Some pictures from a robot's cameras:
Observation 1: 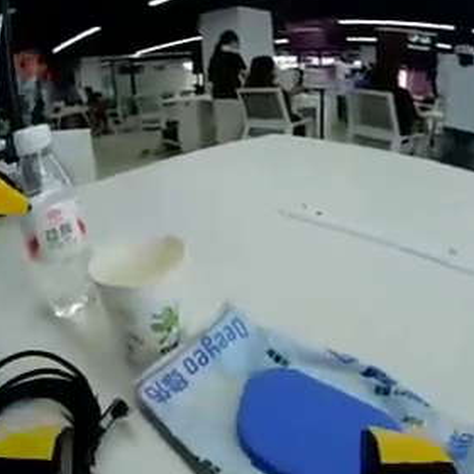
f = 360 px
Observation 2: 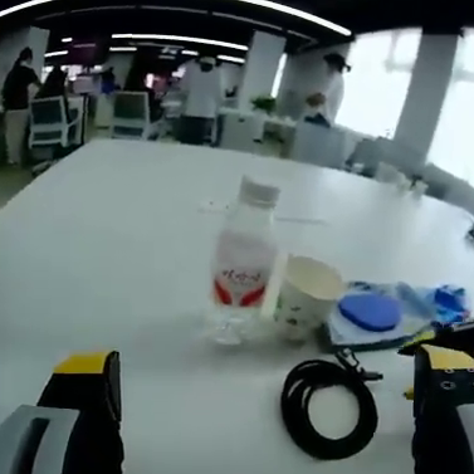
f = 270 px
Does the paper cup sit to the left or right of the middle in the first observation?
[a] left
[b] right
[a] left
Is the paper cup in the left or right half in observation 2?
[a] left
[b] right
[b] right
